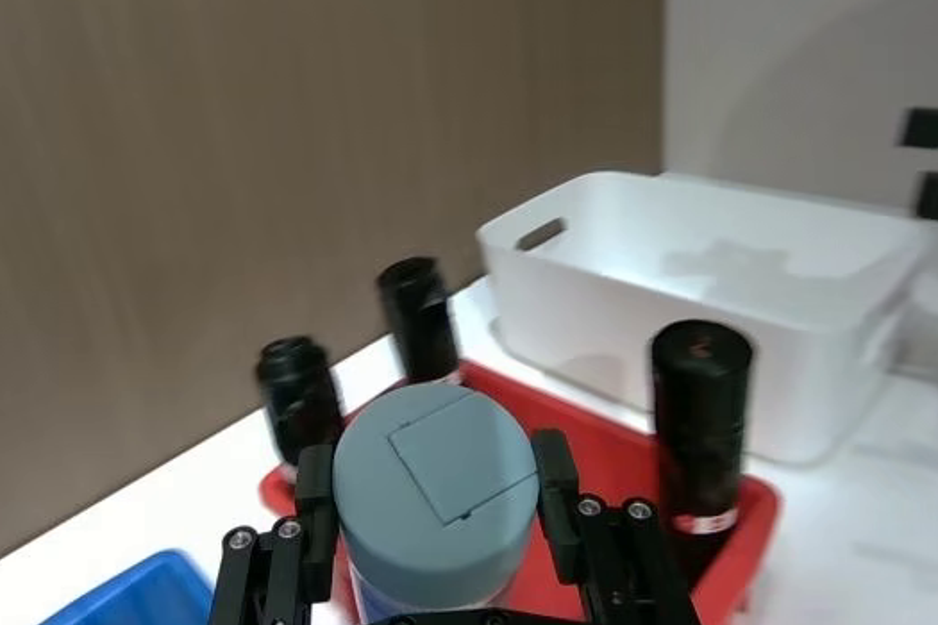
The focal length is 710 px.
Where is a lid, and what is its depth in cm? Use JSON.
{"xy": [435, 472], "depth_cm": 16.5}
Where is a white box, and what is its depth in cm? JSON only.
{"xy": [610, 258], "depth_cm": 71.2}
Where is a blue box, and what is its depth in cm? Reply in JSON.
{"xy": [142, 624], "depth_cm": 36.2}
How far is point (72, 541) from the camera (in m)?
0.483
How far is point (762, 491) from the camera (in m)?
0.364
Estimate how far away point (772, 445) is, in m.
0.467
